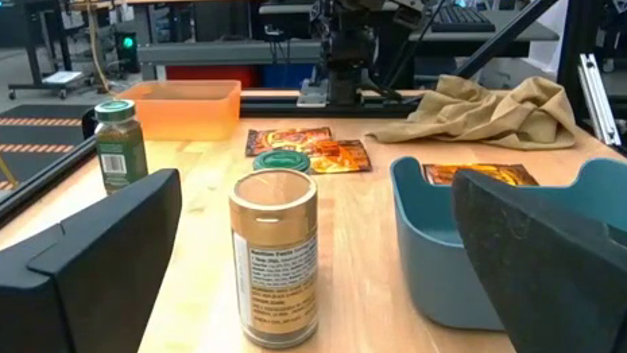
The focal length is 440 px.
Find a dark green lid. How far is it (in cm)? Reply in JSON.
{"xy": [115, 109], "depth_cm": 49.0}
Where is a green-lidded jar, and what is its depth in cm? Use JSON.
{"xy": [120, 150], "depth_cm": 49.9}
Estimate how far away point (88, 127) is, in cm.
73.4
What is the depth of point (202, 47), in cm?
246.3
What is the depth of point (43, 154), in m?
2.887
